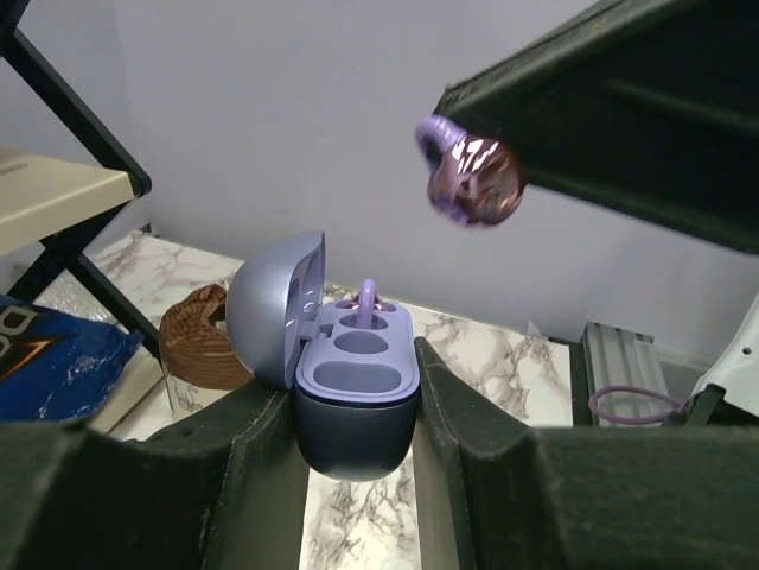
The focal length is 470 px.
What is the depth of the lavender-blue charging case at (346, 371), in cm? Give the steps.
Physical size ≈ 5.4 cm
Opposite edges: (267, 251), (403, 457)
Size in pixels = √((403 - 267)² + (457 - 251)²) = 247 px
Distance from the camera = focal length × physical size / size in pixels = 470 × 5.4 / 247 = 10.3 cm
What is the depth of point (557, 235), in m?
0.621
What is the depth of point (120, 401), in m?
0.437
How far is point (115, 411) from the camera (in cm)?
43.1
